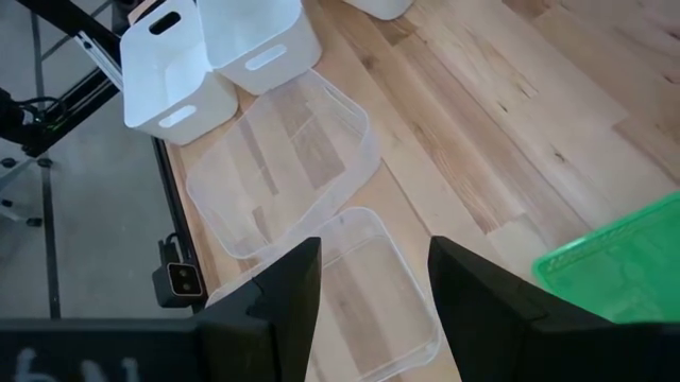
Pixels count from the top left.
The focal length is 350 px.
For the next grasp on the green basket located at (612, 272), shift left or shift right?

Right.

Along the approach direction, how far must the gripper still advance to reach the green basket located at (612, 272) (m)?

0.157 meters.

